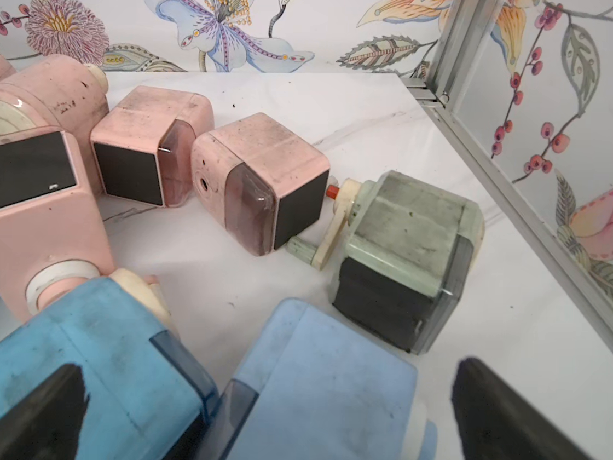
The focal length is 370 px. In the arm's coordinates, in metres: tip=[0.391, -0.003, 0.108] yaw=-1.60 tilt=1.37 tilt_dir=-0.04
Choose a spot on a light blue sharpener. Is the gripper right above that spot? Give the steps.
Light blue sharpener: at (312, 413)
Spot straight below the gripper: (259, 451)
Offset right in the image ≈ 0.019 m
Offset up in the image ≈ 0.012 m
Image right, in the arm's axes = (cos(yaw), sin(yaw)) = (cos(-1.60), sin(-1.60)) = (-0.029, -1.000)
Image up, in the arm's axes = (-sin(yaw), cos(yaw)) = (1.000, -0.029)
Move = offset right × image right + offset up × image up = 0.019 × (-0.029, -1.000) + 0.012 × (1.000, -0.029) = (0.011, -0.019) m
Target = tip + move = (0.391, -0.003) + (0.011, -0.019) = (0.402, -0.022) m
Distance to move = √(0.011² + (-0.019)²) = 0.022 m
Lined up (within 0.02 m)? 0.022 ≥ 0.02, so no
